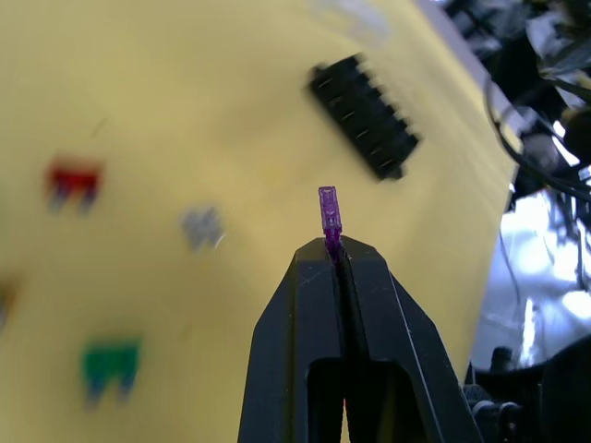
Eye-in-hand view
[request] How far away does the purple fuse seen at (329, 210) sit from the point where this was shot? (Unit: mm)
[reply] 102mm
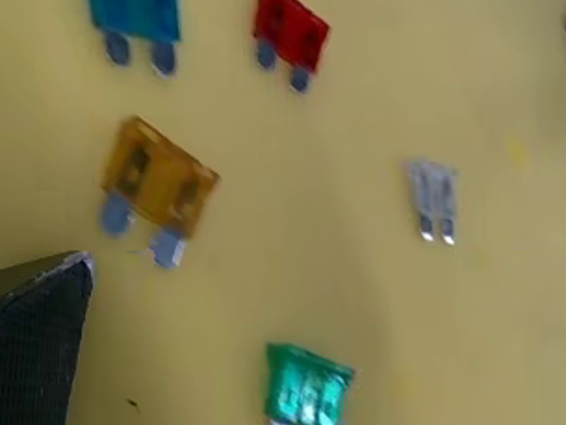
[request] How far away does the spot at (99, 43) sit from the point where this was shot? (Unit: mm)
[reply] 121mm
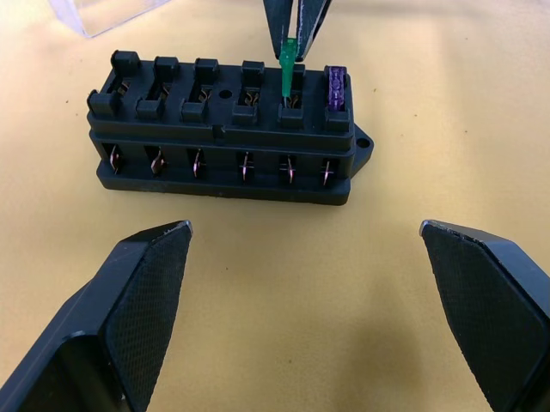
[request] How far away does the black fuse box seen at (225, 129) sit from the point where this was shot? (Unit: mm)
[reply] 111mm
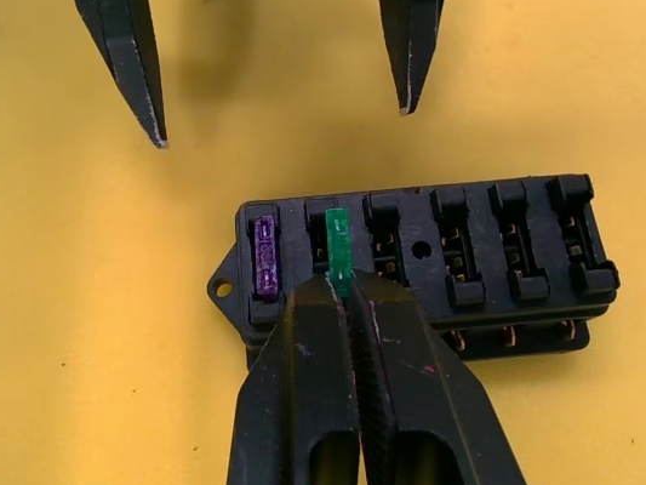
[request] How far away does the green blade fuse seen at (337, 243) sit from the point where this was shot? (Unit: mm)
[reply] 108mm
